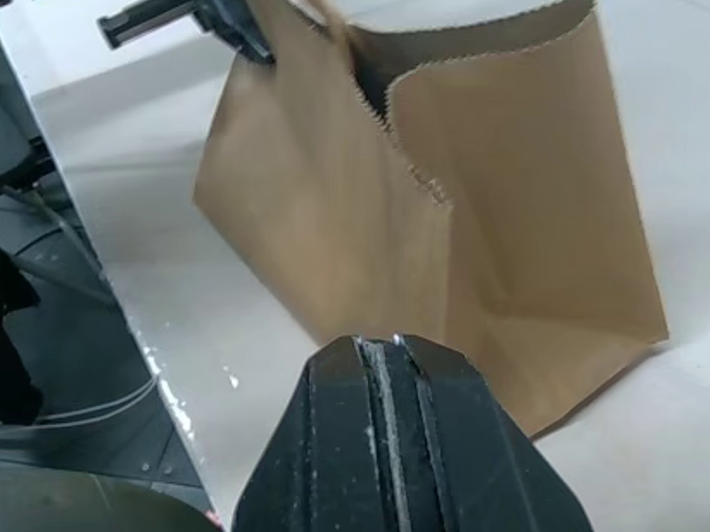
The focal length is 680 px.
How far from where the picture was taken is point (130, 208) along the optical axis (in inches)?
14.07

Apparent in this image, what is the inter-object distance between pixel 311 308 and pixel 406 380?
0.20 meters

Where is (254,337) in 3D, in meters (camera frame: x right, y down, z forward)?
(-0.042, 0.030, 0.280)

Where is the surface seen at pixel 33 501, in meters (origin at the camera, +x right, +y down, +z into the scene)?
(-0.227, 0.167, 0.461)

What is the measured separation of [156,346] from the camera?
0.29 metres

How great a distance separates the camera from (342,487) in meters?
0.06

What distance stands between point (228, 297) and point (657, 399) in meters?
0.17

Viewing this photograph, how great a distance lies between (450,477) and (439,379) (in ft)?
0.05

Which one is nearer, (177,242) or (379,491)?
(379,491)

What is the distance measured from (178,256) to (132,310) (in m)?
0.04

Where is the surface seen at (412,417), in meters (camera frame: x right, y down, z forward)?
(0.006, 0.016, 0.070)

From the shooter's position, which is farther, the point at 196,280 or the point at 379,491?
the point at 196,280

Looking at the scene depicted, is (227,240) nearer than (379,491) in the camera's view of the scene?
No

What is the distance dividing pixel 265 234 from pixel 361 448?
23.2 centimetres

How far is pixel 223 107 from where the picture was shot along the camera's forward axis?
0.981ft

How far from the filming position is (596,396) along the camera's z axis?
236 mm

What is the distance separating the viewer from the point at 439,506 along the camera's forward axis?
0.200ft

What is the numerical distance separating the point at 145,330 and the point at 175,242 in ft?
0.18

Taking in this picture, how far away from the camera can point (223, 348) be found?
0.28 meters

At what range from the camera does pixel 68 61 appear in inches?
19.11

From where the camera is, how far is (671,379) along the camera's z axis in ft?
0.78
